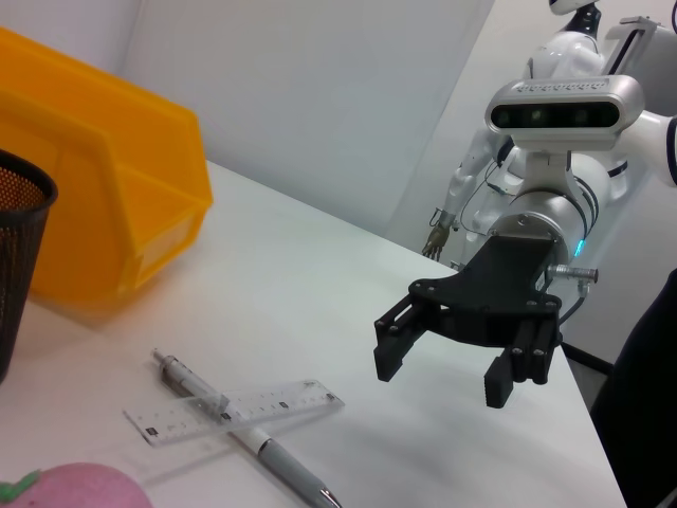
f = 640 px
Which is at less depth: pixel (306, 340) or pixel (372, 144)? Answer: pixel (306, 340)
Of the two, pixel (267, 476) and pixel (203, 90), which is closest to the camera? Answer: pixel (267, 476)
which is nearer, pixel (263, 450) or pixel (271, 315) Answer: pixel (263, 450)
